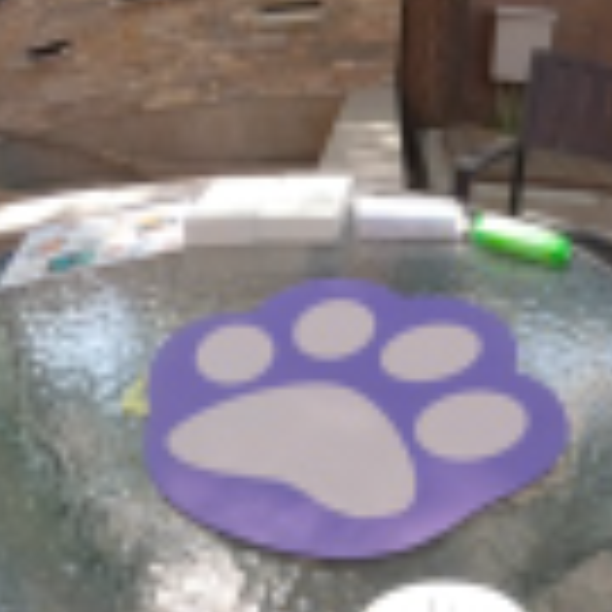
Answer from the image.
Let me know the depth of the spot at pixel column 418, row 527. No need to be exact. Roughly 28 cm
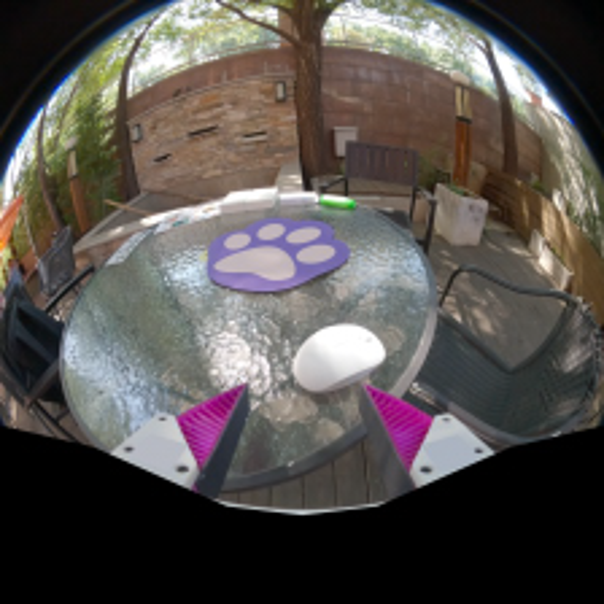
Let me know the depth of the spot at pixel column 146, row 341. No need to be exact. Roughly 28 cm
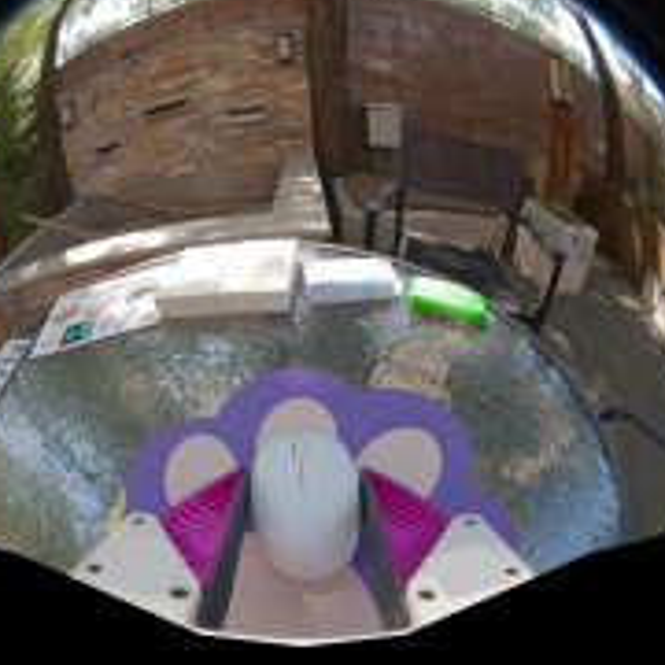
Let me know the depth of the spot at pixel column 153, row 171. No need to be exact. Roughly 246 cm
